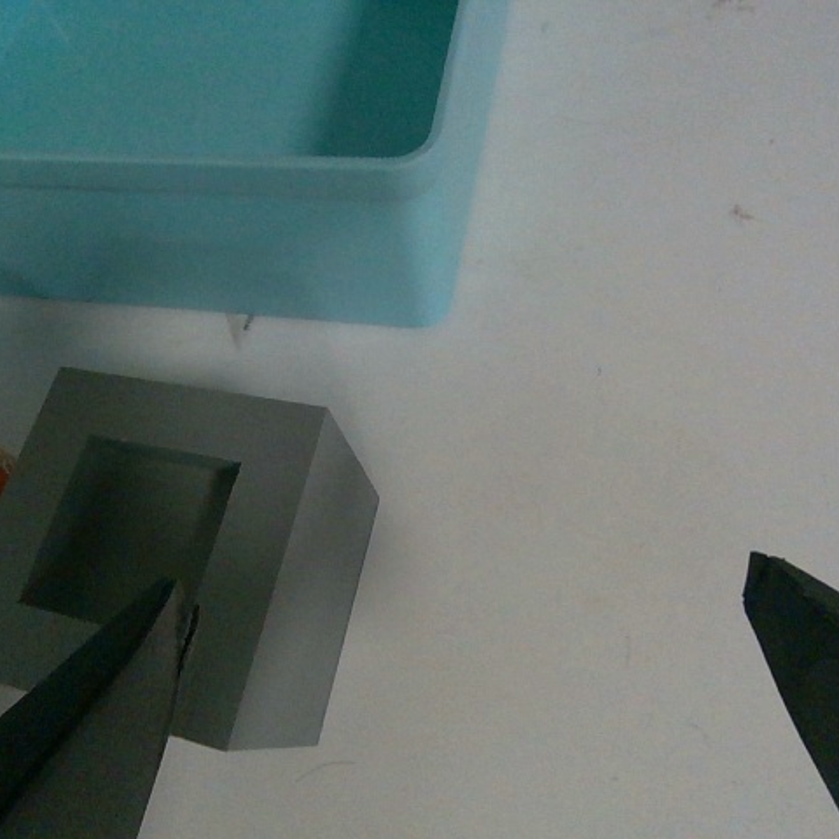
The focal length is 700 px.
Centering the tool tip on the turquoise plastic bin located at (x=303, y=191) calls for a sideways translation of 3.1 cm left.
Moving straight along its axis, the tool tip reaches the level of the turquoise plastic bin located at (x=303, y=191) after 13.9 cm.
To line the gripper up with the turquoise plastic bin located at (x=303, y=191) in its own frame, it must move 2.7 cm up.
